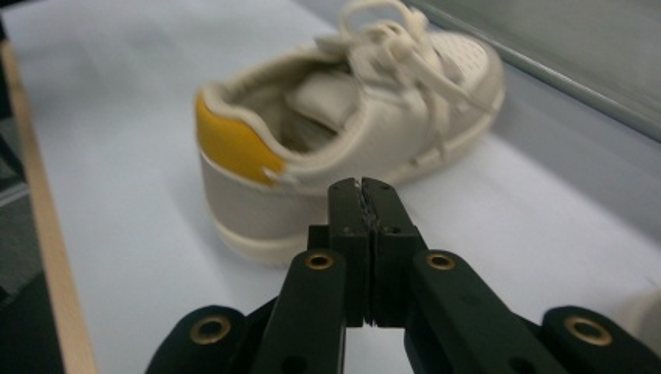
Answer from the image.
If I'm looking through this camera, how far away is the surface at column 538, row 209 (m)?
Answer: around 0.156 meters
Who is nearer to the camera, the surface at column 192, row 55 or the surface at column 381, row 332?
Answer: the surface at column 381, row 332
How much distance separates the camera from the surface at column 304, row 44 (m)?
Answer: around 0.243 meters
